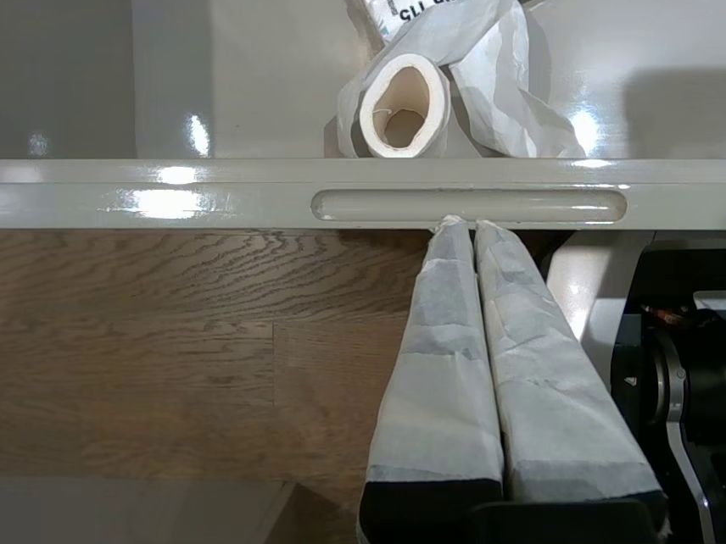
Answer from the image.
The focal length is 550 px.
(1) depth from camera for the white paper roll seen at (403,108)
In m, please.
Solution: 0.342 m
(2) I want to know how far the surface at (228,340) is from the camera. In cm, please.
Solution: 86.6 cm
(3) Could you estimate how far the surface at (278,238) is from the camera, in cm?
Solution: 84.1 cm
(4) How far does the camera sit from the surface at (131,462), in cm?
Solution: 90.0 cm
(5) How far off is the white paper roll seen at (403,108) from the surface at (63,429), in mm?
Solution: 830 mm
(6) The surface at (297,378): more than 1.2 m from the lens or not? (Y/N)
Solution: N
